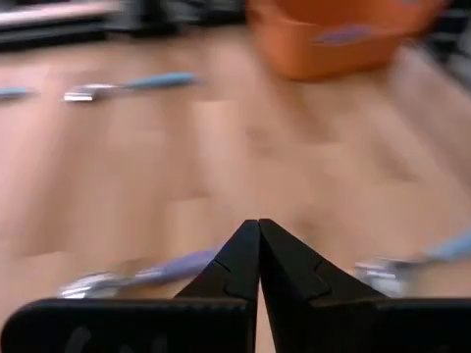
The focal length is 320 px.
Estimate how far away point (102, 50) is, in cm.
47.8
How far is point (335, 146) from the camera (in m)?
0.320
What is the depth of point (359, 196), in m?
0.277
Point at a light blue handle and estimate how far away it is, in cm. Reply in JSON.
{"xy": [176, 78], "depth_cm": 40.4}
